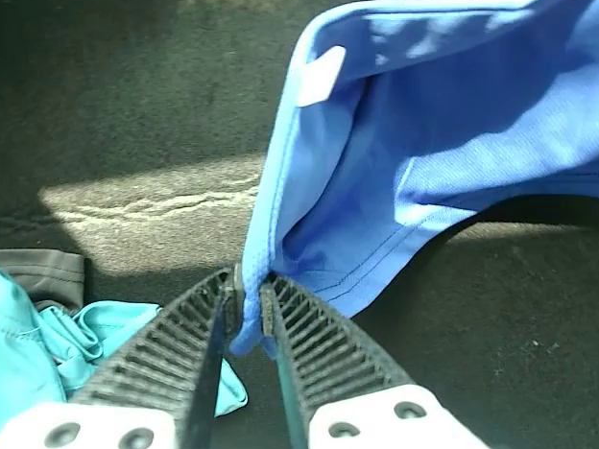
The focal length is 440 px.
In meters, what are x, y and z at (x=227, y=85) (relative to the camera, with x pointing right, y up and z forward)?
(-0.046, 0.089, 0.279)

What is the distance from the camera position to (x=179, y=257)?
0.287m

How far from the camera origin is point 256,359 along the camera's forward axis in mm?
290

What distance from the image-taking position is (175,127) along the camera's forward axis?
0.283 meters

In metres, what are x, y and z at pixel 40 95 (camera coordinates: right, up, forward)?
(-0.173, 0.086, 0.287)

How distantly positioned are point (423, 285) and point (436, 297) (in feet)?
0.036

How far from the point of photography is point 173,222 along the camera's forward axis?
285mm

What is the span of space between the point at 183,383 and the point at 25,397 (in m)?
0.229

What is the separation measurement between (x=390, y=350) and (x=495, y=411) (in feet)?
0.245

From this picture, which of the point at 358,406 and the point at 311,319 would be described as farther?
the point at 311,319

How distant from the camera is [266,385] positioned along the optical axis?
11.43 inches

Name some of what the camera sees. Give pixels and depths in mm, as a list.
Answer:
- turquoise shirt (30, 343): 263 mm
- blue shirt (423, 155): 217 mm
- dark grey garment (39, 266): 285 mm

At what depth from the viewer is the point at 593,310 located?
0.275 meters

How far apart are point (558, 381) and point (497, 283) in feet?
0.238

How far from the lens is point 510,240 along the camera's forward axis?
272 millimetres

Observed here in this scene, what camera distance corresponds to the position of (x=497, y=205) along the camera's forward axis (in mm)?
269

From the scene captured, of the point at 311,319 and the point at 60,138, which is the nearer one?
the point at 311,319

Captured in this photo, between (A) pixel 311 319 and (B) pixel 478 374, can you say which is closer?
(A) pixel 311 319
